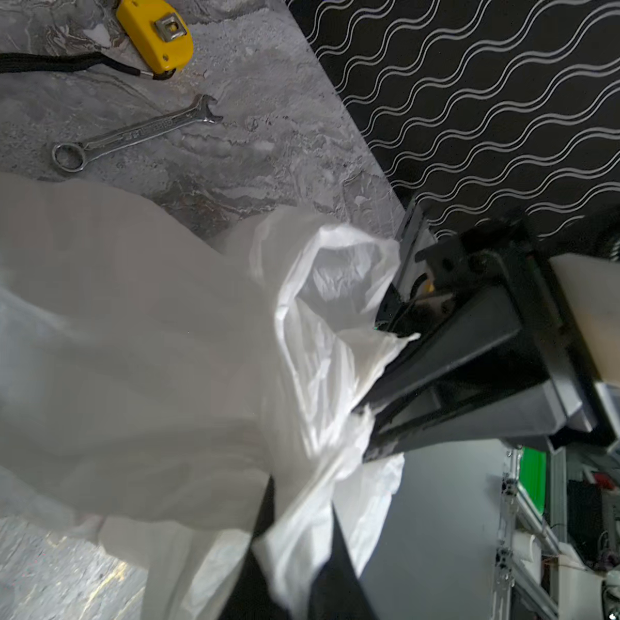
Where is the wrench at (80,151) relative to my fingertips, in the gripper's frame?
The gripper should go 16.8 cm left, 5.7 cm up and 22.7 cm forward.
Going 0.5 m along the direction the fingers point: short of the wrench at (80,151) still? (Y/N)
N
